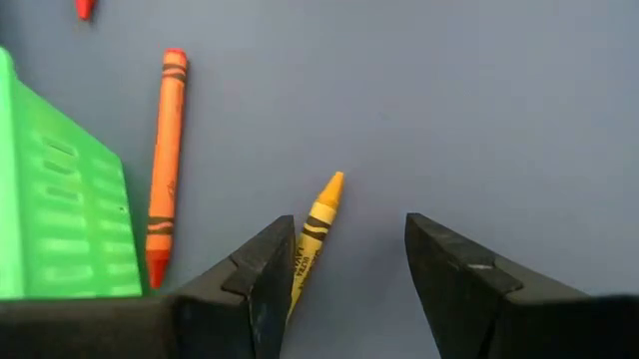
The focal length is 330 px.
Question: Check which of the yellow crayon seen at x=319, y=224 and the green tray seen at x=60, y=208 is farther from the camera.
Answer: yellow crayon

Question: Need to know how long the orange crayon seen at x=164, y=159 is before moving on. [metres] Digits only.
Answer: 0.093

Question: Please report the distance between the lens and the orange crayon seen at x=164, y=159. [metres] Digits only.
Answer: 0.124

